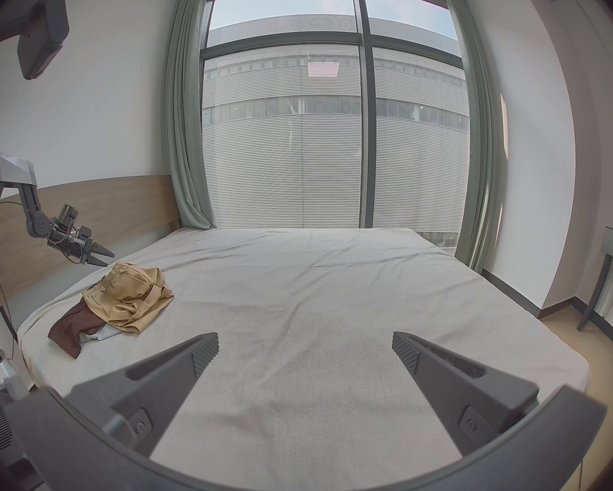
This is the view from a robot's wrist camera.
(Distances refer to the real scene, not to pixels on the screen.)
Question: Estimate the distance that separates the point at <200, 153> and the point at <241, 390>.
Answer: 156.7 centimeters

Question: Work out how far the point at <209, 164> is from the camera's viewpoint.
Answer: 145.4 centimeters

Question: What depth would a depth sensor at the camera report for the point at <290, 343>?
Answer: 41.9 centimeters

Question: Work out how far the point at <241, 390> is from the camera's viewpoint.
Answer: 29.9 centimeters

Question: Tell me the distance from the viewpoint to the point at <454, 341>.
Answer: 36.9 centimeters

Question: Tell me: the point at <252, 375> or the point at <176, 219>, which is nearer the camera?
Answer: the point at <252, 375>

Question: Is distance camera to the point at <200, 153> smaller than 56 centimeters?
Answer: no

